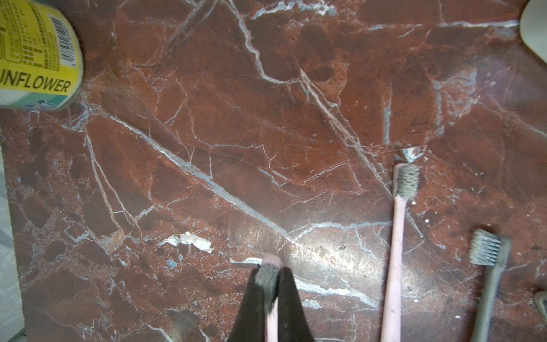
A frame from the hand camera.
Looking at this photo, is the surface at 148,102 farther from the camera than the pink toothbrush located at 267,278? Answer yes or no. Yes.
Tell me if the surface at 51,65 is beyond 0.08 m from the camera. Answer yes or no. Yes.
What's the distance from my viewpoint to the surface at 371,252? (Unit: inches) 5.8 in.
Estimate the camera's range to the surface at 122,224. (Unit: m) 0.186 m.
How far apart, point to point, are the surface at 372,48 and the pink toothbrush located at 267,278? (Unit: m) 0.141 m.
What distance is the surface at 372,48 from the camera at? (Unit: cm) 12.3 cm.
